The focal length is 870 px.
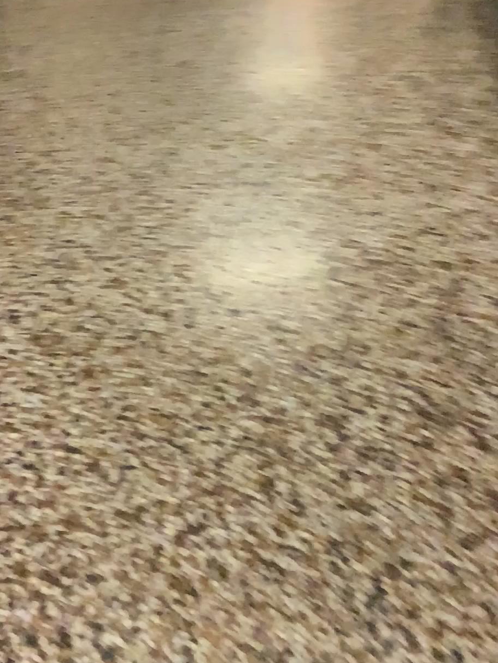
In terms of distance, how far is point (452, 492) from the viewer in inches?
60.9

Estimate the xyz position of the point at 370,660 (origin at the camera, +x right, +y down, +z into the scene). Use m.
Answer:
(0.18, 0.48, 1.31)

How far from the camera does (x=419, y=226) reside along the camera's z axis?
224 centimetres

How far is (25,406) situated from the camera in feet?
5.94

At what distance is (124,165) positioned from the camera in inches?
104

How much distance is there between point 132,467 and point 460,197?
1.21m

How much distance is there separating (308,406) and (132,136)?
1394 mm

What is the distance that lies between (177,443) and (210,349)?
0.94 feet

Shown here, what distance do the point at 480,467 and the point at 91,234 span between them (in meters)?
1.22

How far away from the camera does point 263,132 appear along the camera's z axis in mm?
2752

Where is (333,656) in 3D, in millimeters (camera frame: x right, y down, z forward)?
(124, 482, 1320)

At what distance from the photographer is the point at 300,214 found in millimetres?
2342

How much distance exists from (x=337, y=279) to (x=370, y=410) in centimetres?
46

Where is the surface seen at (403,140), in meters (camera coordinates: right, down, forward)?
(0.46, -0.58, 2.63)

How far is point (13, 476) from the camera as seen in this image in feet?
5.44

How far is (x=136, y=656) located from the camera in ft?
4.41

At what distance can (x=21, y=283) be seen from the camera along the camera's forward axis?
216cm
